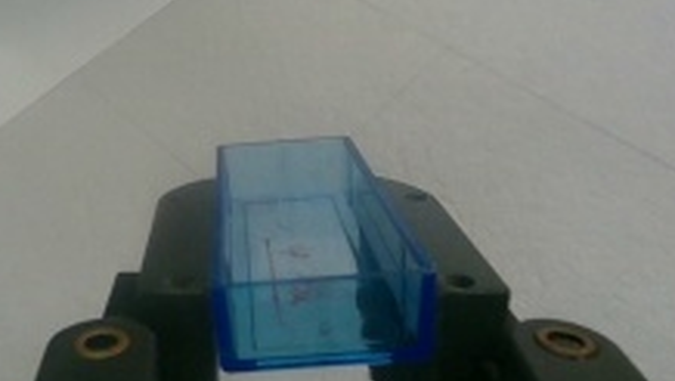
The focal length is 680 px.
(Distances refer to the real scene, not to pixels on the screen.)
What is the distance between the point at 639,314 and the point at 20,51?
0.223 metres

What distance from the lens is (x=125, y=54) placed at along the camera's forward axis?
0.241 m

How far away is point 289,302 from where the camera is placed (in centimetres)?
7.6

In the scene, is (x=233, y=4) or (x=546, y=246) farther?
(x=233, y=4)

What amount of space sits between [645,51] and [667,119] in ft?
0.090

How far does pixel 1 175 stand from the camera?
21.3 centimetres

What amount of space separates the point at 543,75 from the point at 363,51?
0.058 metres

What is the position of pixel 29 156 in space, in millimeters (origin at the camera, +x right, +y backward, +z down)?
(-105, -217, -12)

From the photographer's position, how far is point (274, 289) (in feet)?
0.247

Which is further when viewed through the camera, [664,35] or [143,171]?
[664,35]

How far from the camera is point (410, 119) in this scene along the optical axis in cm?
22.0

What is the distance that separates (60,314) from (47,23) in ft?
0.413

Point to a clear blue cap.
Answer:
(317, 277)

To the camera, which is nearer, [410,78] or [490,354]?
[490,354]

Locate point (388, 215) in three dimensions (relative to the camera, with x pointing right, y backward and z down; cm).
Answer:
(0.6, -8.9, 0.3)

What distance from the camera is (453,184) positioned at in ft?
0.678

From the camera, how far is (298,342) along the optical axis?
7.6 cm

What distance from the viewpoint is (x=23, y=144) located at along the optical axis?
0.220m
